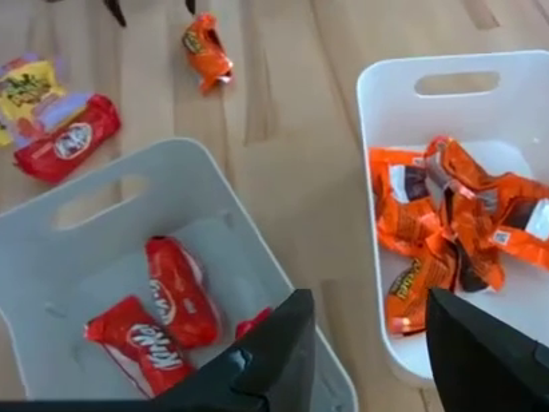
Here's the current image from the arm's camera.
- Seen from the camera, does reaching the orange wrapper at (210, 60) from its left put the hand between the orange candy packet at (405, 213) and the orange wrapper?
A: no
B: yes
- A: no
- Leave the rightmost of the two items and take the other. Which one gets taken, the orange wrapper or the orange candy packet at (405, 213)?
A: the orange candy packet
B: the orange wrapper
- B: the orange wrapper
